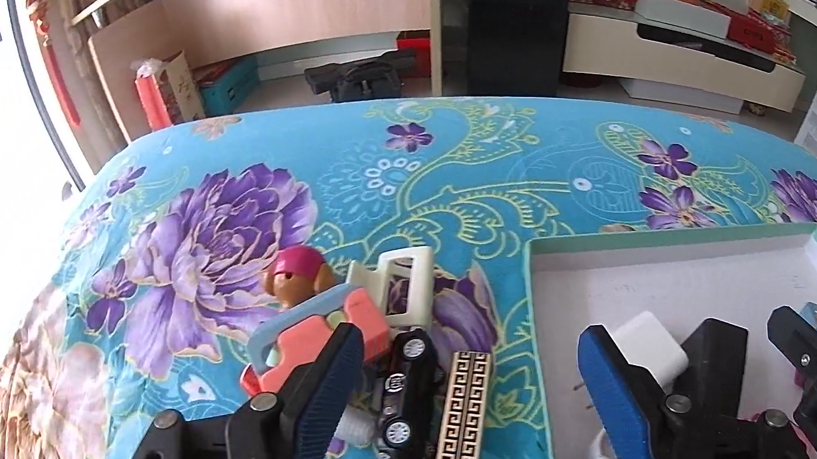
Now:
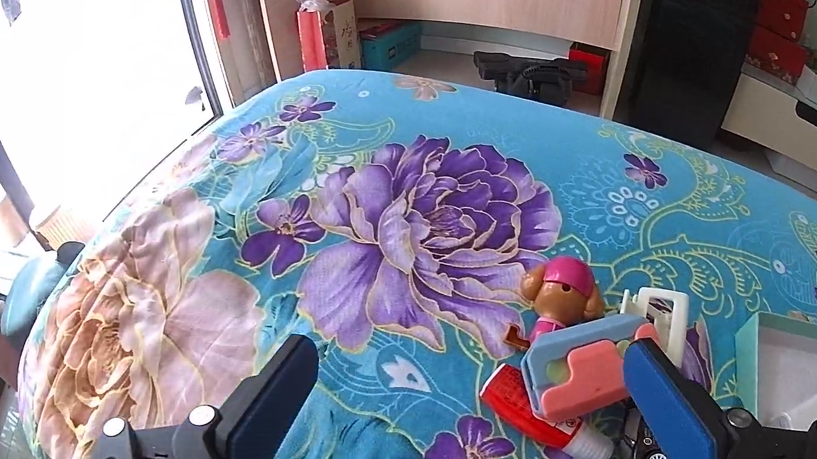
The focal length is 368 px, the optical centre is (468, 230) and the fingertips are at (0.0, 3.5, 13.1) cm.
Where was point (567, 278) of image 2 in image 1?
[290, 266]
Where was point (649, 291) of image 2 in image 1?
[388, 254]
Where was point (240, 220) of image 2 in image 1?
[81, 297]
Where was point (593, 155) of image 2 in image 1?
[355, 138]
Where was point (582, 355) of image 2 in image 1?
[291, 335]
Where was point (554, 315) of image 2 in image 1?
[289, 304]
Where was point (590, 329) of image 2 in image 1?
[300, 309]
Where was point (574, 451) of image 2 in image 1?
[338, 431]
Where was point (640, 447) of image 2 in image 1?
[383, 418]
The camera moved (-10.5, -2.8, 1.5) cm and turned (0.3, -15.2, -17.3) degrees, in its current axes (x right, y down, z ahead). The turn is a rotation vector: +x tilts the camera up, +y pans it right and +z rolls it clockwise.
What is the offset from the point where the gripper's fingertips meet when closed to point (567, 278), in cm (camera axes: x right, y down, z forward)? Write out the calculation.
Same point in image 1: (290, 266)
Lens distortion: too large to triangulate
Depth ≈ 19.4 cm
Right of the camera ≈ 5.4 cm
Down from the camera ≈ 2.6 cm
Offset = (right, down, depth) − fingertips = (5.4, 2.6, 19.4) − (0.0, 3.5, 13.1) = (5.4, -0.9, 6.3) cm
If I closed now, would that point be between the fingertips? no
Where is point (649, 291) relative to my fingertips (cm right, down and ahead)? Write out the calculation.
Same point in image 1: (388, 254)
Lens distortion: too large to triangulate
Depth ≈ 20.6 cm
Right of the camera ≈ 11.2 cm
Down from the camera ≈ 3.8 cm
Offset = (right, down, depth) − fingertips = (11.2, 3.8, 20.6) − (0.0, 3.5, 13.1) = (11.2, 0.3, 7.5) cm
If I closed now, would that point be between the fingertips? no
